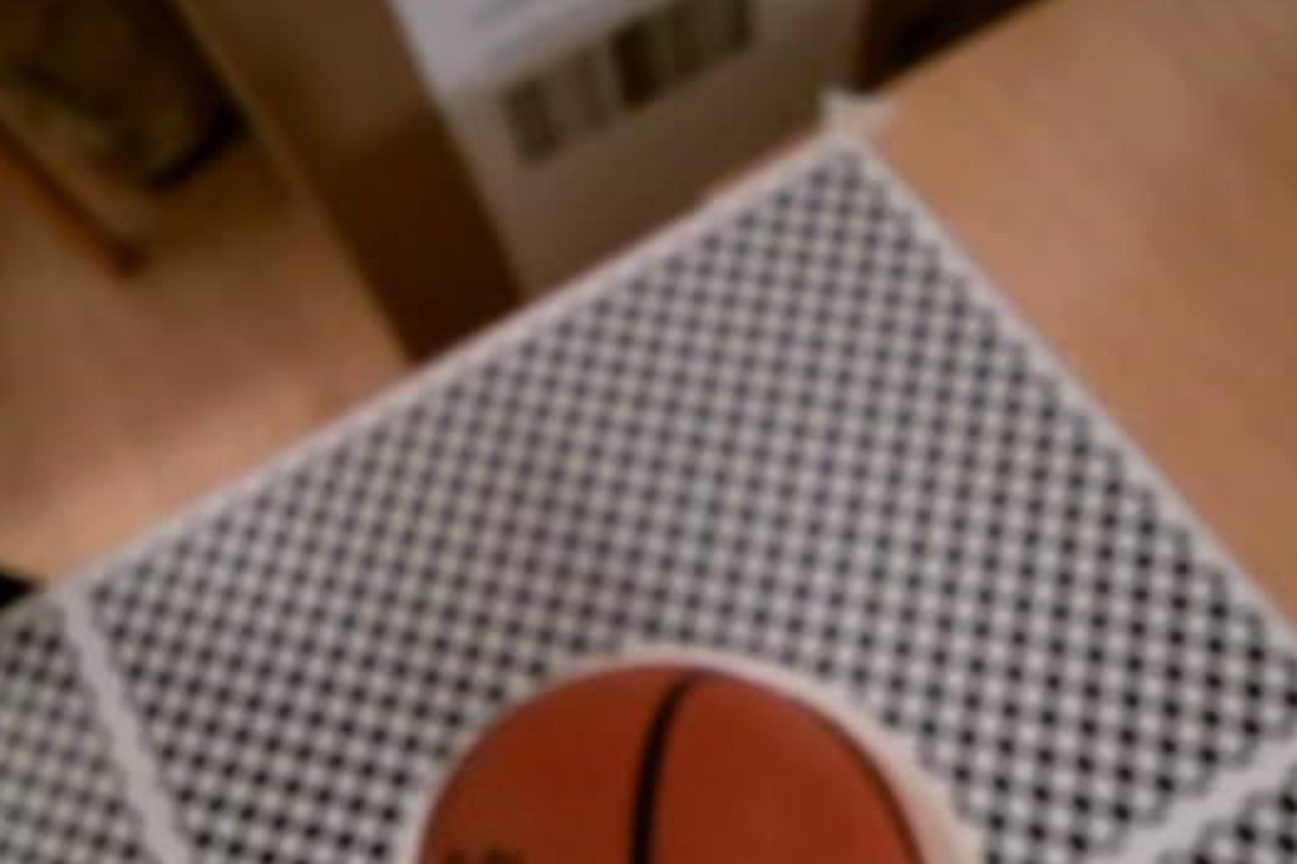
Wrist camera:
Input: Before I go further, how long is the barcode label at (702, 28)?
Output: Roughly 0.117 m at its longest.
